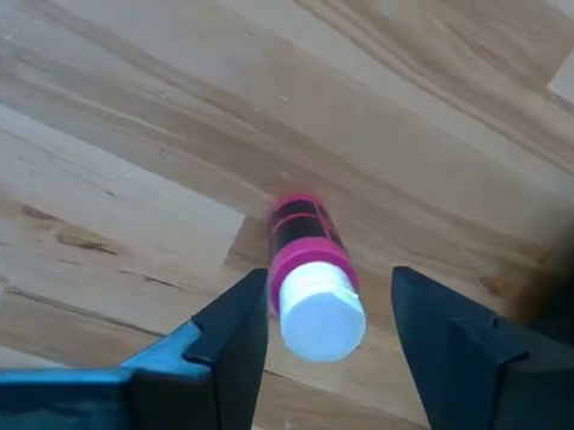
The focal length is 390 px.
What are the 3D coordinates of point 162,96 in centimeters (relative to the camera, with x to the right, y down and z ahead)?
(-6.1, -5.8, 19.1)

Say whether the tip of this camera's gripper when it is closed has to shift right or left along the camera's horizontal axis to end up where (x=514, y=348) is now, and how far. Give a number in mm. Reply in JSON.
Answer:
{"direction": "right", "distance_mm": 22}

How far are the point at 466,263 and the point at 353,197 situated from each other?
0.275ft

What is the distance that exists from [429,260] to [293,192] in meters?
0.092

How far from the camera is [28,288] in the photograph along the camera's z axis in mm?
218

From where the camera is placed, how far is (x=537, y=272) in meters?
0.236

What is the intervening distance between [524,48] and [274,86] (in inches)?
5.14

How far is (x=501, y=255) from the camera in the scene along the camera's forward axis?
0.230 meters

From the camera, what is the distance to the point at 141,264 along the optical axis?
21.8 cm

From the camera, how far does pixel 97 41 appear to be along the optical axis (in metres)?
0.182

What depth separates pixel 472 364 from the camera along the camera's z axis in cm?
6.5

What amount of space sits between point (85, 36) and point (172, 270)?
12.4 cm

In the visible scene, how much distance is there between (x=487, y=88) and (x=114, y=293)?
23.2cm

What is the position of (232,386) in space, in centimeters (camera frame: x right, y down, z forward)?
(-0.9, 2.9, 6.7)

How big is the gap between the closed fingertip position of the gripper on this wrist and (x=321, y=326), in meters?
0.023

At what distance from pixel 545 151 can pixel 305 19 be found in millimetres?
151

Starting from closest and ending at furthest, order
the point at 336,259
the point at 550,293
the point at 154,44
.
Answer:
the point at 336,259, the point at 154,44, the point at 550,293

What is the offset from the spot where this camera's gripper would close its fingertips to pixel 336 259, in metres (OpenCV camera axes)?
(0.003, -0.002, 0.031)

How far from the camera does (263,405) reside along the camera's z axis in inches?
9.99

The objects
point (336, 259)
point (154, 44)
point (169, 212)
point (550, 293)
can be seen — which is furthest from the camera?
point (550, 293)

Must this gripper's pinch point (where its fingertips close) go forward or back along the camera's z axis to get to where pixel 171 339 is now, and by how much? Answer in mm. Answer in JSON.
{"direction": "back", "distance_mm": 43}

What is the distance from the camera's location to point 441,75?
7.72 inches

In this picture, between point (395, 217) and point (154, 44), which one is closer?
point (154, 44)

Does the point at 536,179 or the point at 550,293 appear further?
the point at 550,293

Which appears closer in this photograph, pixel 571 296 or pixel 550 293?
pixel 571 296

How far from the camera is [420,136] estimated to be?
0.205 m

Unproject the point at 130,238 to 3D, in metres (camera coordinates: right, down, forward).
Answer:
(-0.084, 0.013, 0.213)
